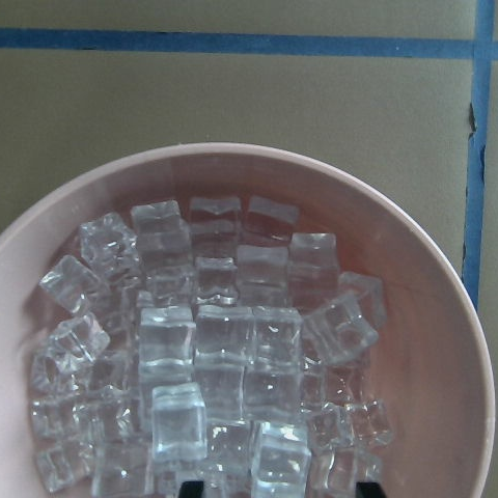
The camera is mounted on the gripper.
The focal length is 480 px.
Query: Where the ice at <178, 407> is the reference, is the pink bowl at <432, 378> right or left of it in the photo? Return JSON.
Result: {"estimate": "right"}
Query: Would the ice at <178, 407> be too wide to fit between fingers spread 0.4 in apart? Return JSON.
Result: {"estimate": true}
